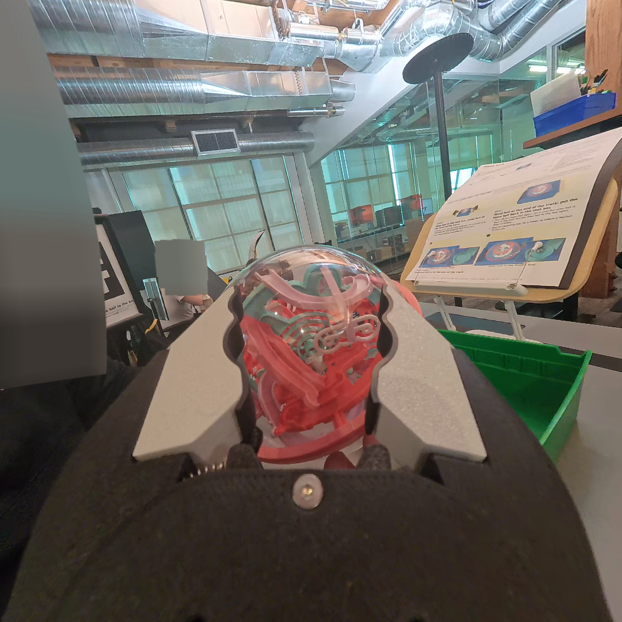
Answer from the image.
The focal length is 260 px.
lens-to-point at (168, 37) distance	2.15 meters
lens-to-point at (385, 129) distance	4.84 meters
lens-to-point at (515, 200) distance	0.51 meters
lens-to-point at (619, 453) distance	0.31 meters
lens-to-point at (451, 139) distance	3.99 meters
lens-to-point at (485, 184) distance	0.62 meters
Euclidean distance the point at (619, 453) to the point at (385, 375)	0.44 meters
